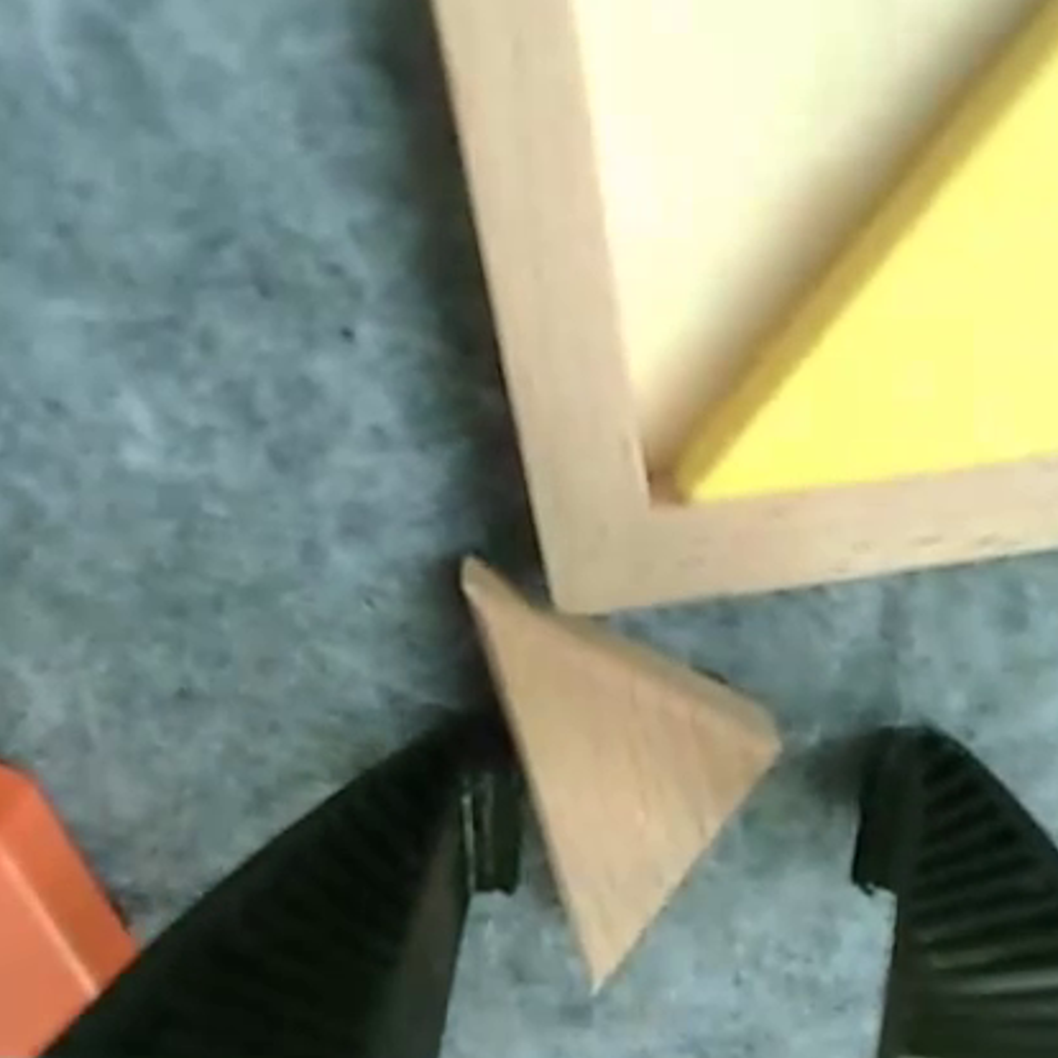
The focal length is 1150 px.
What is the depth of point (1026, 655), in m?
0.113
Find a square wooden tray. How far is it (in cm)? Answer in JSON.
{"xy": [691, 90], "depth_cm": 8.9}
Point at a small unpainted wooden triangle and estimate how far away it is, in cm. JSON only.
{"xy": [640, 752], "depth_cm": 10.7}
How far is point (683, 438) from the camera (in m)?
0.100
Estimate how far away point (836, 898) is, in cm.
12.4
